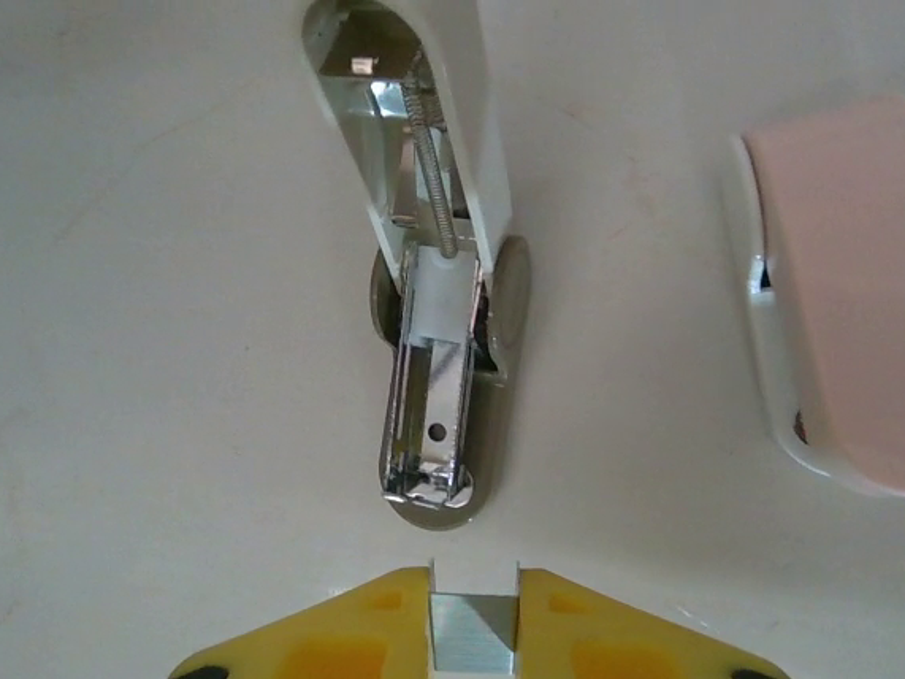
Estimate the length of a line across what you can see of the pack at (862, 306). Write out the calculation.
True span ~ 6.0 cm
Edge pixels: (823, 111), (900, 496)
Span in the image = sqrt((900 - 823)**2 + (496 - 111)**2) = 393 px
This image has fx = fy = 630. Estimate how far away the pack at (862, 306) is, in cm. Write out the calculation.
Distance from the camera = focal length * true span / span in the image = 630 * 6.0 / 393 = 9.6 cm
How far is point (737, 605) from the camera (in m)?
0.129
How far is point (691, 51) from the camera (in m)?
0.128
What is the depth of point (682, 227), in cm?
12.9
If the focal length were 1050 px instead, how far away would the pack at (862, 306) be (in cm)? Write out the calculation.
Distance from the camera = focal length * true span / span in the image = 1050 * 6.0 / 393 = 16.0 cm
